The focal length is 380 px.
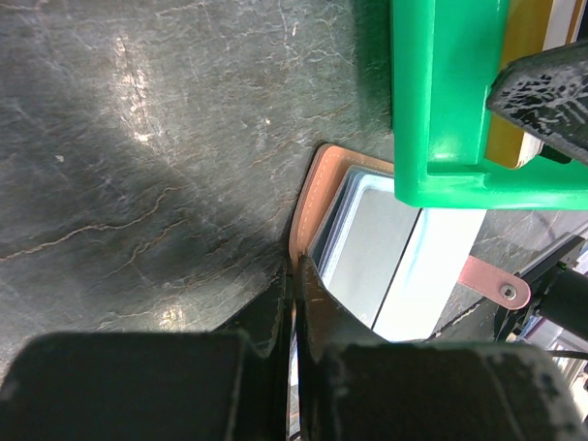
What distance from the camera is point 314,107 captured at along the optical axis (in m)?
0.13

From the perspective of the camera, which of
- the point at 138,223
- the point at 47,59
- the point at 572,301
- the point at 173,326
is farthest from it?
the point at 572,301

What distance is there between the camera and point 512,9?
4.25 inches

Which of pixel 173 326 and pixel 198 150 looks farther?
pixel 173 326

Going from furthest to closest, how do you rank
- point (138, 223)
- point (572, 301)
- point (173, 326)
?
point (572, 301) → point (173, 326) → point (138, 223)

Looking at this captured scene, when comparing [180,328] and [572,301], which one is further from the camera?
[572,301]

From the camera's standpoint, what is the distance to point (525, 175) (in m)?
0.12

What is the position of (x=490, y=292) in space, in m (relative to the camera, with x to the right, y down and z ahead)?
(0.122, 0.044, 0.232)

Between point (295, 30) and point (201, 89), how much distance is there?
0.04 meters

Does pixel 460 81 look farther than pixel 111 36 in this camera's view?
Yes

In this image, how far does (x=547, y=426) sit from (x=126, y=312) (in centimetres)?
11.3

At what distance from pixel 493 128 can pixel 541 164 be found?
0.067 ft

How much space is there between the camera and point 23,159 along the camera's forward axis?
0.277 feet

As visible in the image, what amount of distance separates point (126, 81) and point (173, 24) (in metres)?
0.02

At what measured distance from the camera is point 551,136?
0.298ft

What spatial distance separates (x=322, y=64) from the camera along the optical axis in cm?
12.4

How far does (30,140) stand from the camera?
3.30 inches

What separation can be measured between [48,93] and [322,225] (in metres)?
0.10

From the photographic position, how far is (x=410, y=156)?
0.398ft

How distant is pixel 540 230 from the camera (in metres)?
0.36

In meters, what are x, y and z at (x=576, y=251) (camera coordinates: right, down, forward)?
(0.357, 0.039, 0.469)

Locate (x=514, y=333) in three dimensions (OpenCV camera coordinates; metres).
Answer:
(0.244, 0.125, 0.414)

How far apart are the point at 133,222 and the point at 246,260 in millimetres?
45
